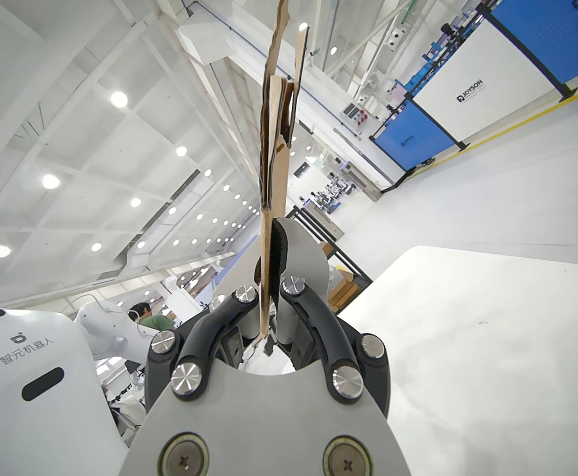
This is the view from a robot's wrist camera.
Which one is less deep in the scene, pixel (254, 58) or pixel (192, 109)?
Pixel (254, 58).
Camera-to-pixel (326, 313) range, in m?
0.08 m.
Estimate the real-world distance between pixel (254, 58) and pixel (248, 229). Report lengths in m.
4.01 m.
Depth to pixel (163, 118), please. Report lengths in m.
3.68 m.
what depth is pixel (248, 229) at
Report lengths in m.
6.11 m.
Checking: how far is pixel (141, 180) from my camera right now, in m?
4.07 m.
How far does pixel (57, 349) lie from the point of view of this shot, in m?
0.33 m.
In three-dimensional space, how far apart are pixel (141, 180) and pixel (326, 313), in m?
4.89 m.
